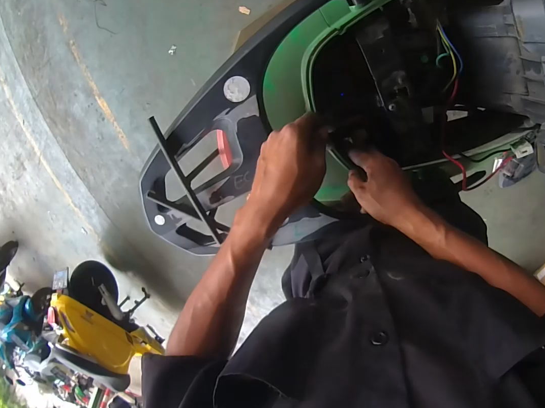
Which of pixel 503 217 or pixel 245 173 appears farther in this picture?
pixel 503 217

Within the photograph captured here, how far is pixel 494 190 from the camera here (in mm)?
1304

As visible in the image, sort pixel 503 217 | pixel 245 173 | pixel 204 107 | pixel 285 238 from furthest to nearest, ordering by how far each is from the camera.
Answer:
pixel 503 217, pixel 285 238, pixel 245 173, pixel 204 107

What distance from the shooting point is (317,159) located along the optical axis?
32.4cm

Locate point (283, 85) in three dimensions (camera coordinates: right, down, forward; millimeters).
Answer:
(11, -166, 417)

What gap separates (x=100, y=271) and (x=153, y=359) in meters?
2.288

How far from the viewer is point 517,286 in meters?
0.251

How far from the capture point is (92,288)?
6.654 feet

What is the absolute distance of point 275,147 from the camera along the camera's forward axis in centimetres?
32.6

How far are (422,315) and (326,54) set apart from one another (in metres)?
0.366

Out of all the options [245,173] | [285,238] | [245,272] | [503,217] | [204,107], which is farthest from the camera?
[503,217]

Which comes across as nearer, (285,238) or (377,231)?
(377,231)

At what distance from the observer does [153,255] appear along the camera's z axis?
209.1 centimetres

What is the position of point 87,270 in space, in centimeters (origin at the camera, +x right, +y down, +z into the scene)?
(-148.4, 48.7, 211.3)

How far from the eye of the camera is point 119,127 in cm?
151.8

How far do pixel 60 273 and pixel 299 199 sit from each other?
7.186 feet

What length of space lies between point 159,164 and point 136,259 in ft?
6.763

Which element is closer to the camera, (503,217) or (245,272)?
(245,272)

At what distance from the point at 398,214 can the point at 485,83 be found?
298 millimetres

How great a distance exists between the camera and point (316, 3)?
0.321m

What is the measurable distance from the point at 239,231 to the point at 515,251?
183.7 centimetres

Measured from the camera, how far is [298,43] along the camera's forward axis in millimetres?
391

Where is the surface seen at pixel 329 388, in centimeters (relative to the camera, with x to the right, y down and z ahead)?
(3.6, 13.2, 19.2)
